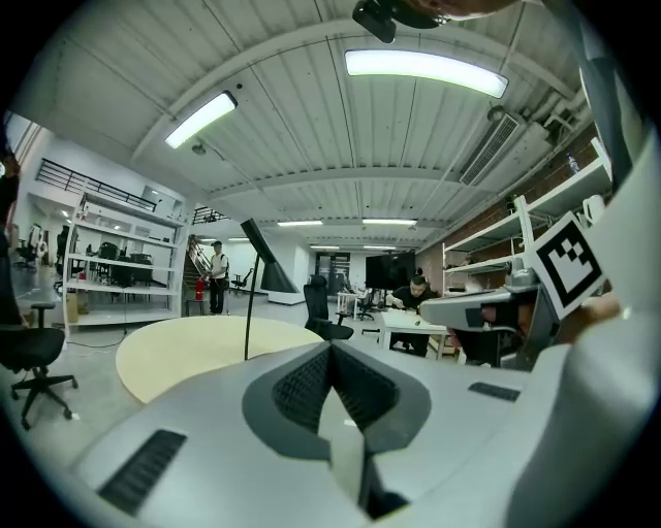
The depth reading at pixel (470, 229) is 2.86 meters.
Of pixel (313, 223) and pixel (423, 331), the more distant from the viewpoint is pixel (313, 223).
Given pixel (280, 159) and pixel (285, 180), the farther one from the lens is pixel (285, 180).
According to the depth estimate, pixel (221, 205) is 3.59 meters from the camera.
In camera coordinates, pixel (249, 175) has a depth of 2.63 meters.
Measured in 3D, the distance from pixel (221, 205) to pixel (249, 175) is 1.66 meters.
